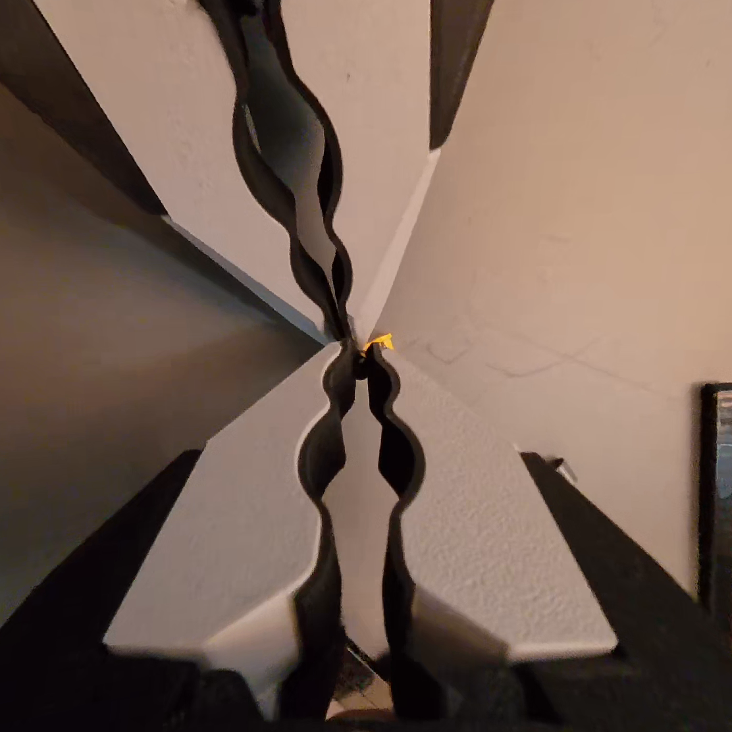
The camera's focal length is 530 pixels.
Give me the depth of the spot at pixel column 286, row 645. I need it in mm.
It's roughly 67mm from the lens.

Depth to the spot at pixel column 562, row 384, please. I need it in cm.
Close to 17.2cm.

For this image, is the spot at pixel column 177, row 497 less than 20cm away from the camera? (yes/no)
yes

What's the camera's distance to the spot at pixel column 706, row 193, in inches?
The depth is 6.7in.

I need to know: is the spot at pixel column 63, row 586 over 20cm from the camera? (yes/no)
no

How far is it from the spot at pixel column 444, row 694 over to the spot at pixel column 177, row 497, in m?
Just about 0.134m.

